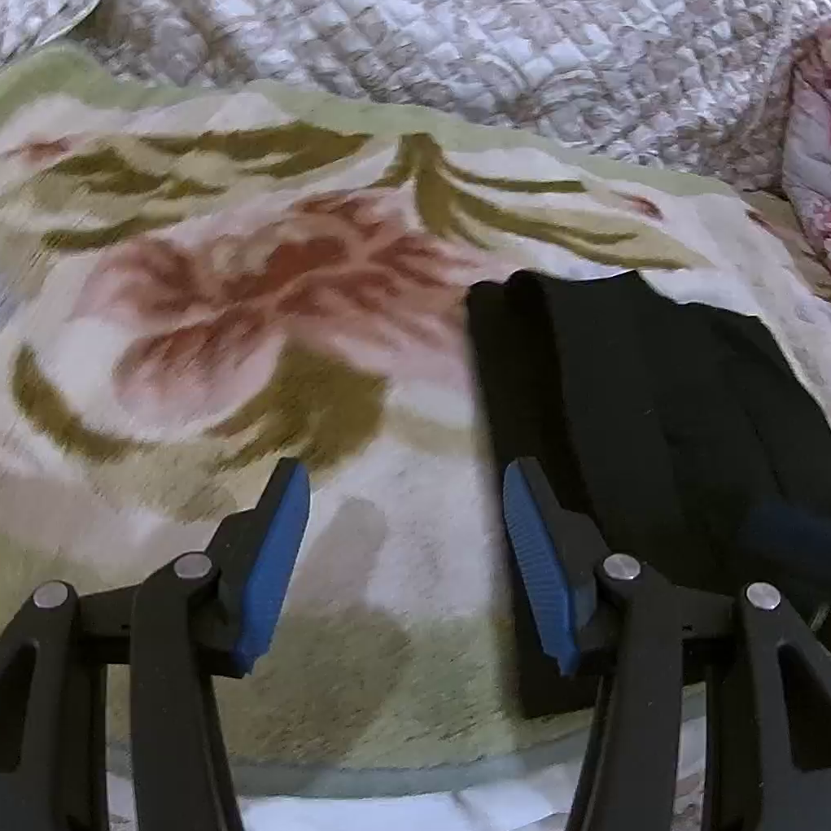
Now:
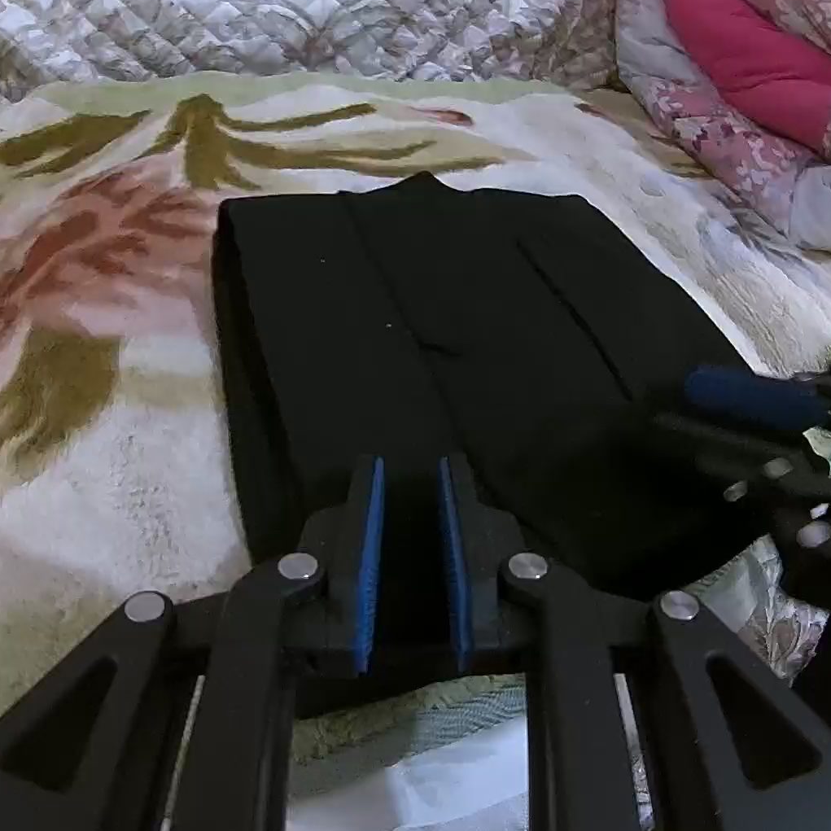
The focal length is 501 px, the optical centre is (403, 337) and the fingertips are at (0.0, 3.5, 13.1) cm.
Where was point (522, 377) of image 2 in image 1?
[724, 479]
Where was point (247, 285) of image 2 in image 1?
[561, 365]
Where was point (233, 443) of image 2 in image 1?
[497, 492]
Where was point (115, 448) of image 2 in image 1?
[386, 481]
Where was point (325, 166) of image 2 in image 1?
[544, 239]
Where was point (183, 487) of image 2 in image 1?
[449, 524]
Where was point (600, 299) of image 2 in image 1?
[774, 423]
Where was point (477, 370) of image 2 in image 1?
[695, 468]
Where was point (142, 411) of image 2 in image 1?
[410, 450]
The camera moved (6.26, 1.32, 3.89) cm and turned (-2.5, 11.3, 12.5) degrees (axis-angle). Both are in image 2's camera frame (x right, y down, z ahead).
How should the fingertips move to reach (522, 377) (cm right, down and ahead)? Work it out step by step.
Same point in image 1: (724, 479)
Lens distortion: too large to triangulate
Depth by eye ≈ 15.9 cm
Right of the camera = (x − centre x) × depth ÷ focal length = (522 − 403) × 15.9 ÷ 501 = 3.8 cm
Down from the camera = (y − centre y) × depth ÷ focal length = (377 − 337) × 15.9 ÷ 501 = 1.3 cm
From the fingertips = (right, down, depth) − fingertips = (3.8, 1.3, 15.9) − (0.0, 3.5, 13.1) = (3.8, -2.2, 2.8) cm
Between the fingers? no
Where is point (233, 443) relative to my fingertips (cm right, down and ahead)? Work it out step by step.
Same point in image 1: (497, 492)
Lens distortion: too large to triangulate
Depth by eye ≈ 14.4 cm
Right of the camera ≈ -5.2 cm
Down from the camera ≈ 3.2 cm
From the fingertips = (right, down, depth) − fingertips = (-5.2, 3.2, 14.4) − (0.0, 3.5, 13.1) = (-5.2, -0.3, 1.3) cm
Between the fingers? no
